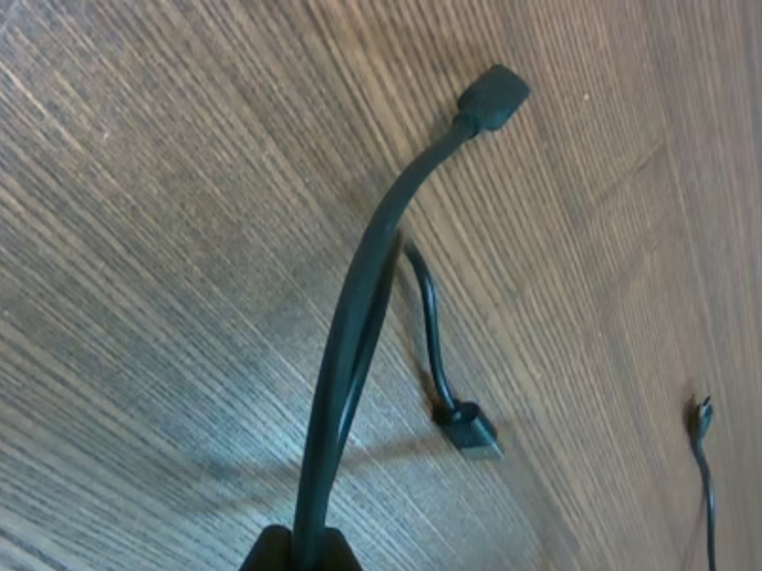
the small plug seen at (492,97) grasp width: 1.3 centimeters
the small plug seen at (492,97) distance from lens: 16.1 centimeters
